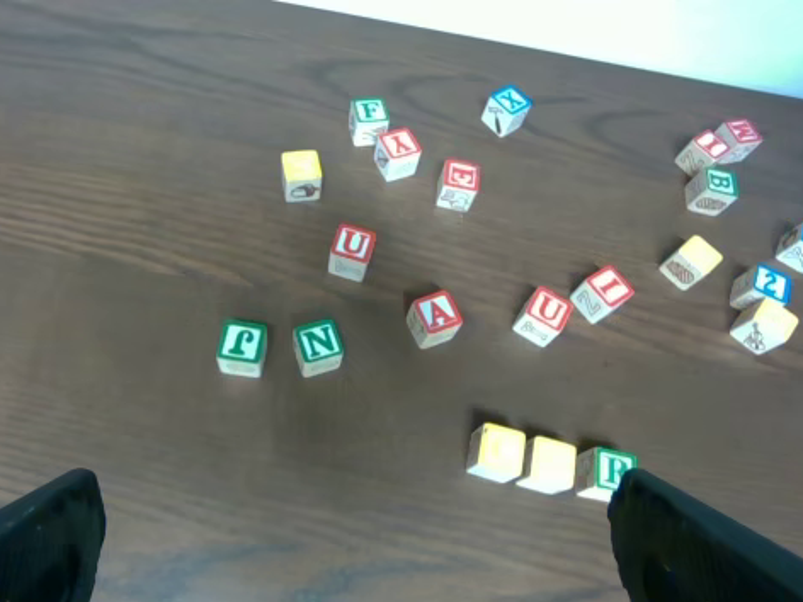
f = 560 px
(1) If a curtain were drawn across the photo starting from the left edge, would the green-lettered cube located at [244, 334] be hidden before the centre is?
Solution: yes
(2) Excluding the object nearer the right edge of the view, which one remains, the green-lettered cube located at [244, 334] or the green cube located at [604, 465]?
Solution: the green-lettered cube
